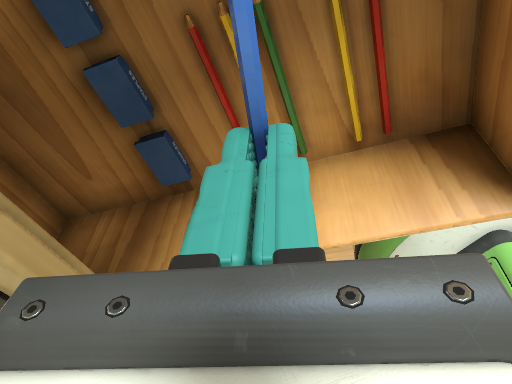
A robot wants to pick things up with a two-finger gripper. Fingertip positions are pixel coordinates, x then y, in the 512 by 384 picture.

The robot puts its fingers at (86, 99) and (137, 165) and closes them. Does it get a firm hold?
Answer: No

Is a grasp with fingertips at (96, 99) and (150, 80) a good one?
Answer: Yes

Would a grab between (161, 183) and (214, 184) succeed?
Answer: No

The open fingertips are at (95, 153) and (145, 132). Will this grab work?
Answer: No

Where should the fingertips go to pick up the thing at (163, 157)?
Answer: [[142, 162], [190, 149]]

